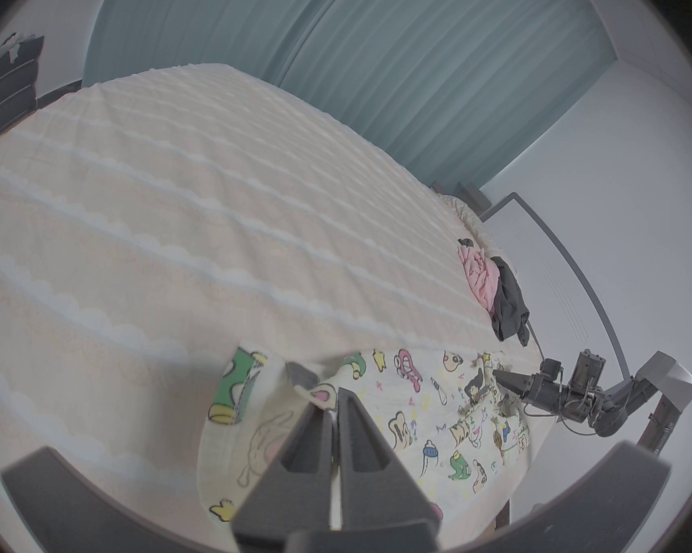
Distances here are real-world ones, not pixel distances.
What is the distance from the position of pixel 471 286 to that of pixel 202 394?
67.3 cm

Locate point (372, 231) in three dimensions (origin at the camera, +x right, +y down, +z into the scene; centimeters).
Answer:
(4.9, -8.1, 37.5)

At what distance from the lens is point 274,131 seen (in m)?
0.398

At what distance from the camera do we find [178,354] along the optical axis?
0.354 ft

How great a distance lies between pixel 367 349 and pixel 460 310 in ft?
1.041

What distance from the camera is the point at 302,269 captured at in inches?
8.71

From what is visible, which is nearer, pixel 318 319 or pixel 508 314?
pixel 318 319

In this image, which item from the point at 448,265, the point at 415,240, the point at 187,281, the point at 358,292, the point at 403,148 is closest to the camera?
the point at 187,281

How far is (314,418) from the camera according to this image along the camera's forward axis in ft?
0.218

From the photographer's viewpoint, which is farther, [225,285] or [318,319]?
[318,319]

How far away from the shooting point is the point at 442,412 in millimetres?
189

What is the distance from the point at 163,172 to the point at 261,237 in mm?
146

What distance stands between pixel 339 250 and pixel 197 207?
0.592ft

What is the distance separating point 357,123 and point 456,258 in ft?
3.553

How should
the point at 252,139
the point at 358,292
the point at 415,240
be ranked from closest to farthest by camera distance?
the point at 358,292
the point at 252,139
the point at 415,240

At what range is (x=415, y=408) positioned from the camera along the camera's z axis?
0.163 meters

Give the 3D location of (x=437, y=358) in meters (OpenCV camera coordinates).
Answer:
(0.128, 0.112, 0.266)

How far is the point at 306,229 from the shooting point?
0.264m

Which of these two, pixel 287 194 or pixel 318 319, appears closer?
pixel 318 319

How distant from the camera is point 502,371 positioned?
36.5 cm

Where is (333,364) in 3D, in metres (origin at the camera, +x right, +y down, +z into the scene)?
(-0.011, 0.080, 0.179)

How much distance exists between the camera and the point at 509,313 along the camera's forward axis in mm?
558

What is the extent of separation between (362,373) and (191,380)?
0.394 feet
